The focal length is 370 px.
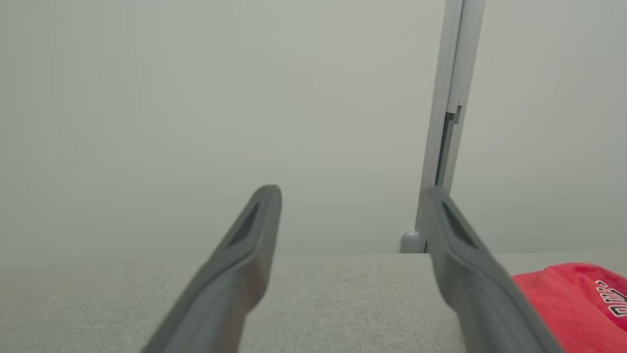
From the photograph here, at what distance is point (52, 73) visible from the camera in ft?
2.097

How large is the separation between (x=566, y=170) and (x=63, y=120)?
3.077 feet

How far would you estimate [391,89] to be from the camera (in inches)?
25.03

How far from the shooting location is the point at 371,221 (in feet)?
2.399

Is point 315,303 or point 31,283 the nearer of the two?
point 315,303

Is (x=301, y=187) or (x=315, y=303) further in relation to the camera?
(x=301, y=187)

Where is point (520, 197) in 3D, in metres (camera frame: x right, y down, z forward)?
(0.429, 0.046, 0.714)

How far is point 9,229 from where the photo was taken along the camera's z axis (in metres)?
0.750

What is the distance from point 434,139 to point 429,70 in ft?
0.423

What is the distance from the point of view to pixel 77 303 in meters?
0.380

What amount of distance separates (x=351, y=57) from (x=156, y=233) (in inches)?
19.41

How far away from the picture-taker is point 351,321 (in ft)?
1.098

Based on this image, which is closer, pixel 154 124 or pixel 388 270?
pixel 388 270

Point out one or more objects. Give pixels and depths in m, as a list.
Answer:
- garment [603,347]: 0.190 m

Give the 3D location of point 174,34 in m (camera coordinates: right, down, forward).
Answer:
(-0.219, -0.226, 0.613)

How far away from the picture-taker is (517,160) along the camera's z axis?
684mm

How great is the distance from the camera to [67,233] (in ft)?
2.460

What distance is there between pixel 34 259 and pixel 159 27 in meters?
0.520
